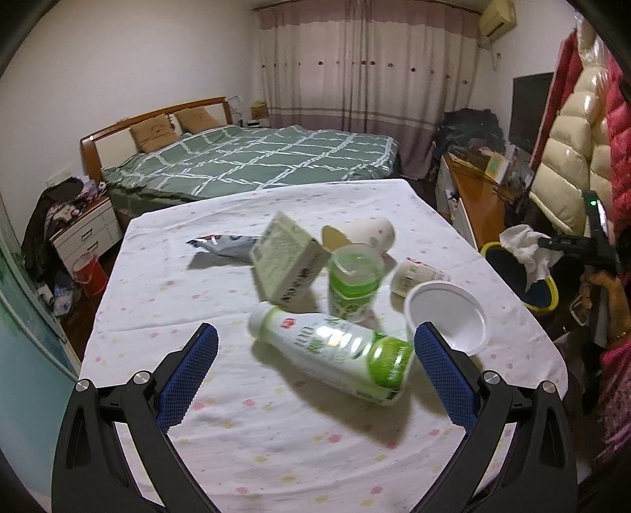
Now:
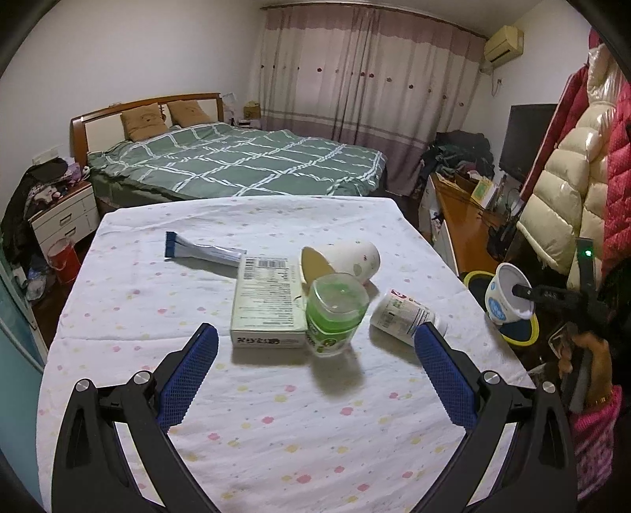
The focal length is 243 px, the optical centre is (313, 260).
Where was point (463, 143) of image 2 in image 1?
[472, 120]
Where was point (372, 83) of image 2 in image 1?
[374, 70]
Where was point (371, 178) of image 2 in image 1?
[384, 164]
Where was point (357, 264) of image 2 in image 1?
[373, 237]
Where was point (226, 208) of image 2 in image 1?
[247, 201]
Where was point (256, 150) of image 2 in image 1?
[268, 148]
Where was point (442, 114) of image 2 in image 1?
[447, 94]
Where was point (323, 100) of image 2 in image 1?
[328, 92]
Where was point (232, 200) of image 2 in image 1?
[252, 193]
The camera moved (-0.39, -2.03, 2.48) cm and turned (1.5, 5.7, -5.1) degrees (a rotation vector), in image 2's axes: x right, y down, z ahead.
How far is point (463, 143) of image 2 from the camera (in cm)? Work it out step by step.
Same point in image 1: (472, 120)
Lens distortion: too large to triangulate
Depth by eye: about 190.3 cm
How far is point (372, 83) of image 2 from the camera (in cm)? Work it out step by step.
Same point in image 1: (374, 70)
Lens distortion: too large to triangulate
Depth by eye: about 229.6 cm
